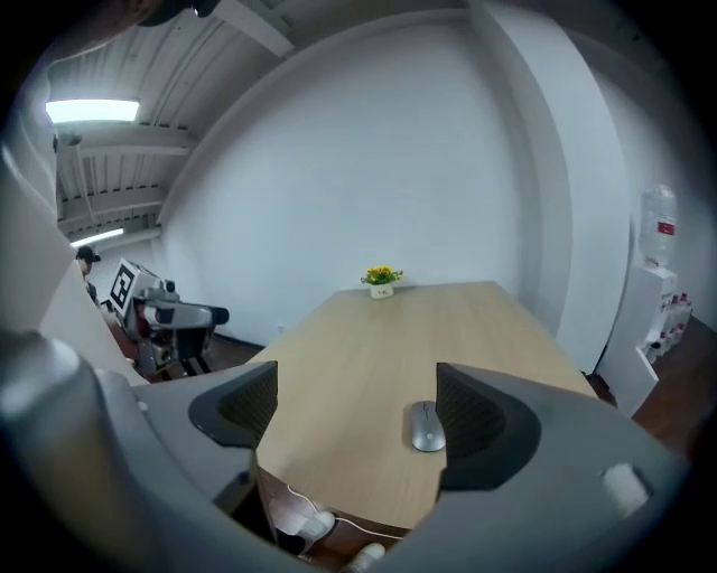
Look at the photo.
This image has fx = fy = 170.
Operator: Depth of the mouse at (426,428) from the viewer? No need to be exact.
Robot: 234 millimetres.
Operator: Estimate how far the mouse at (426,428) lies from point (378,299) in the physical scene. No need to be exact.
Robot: 735 millimetres.
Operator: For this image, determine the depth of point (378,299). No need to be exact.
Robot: 949 millimetres.
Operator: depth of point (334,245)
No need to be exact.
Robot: 1121 millimetres.
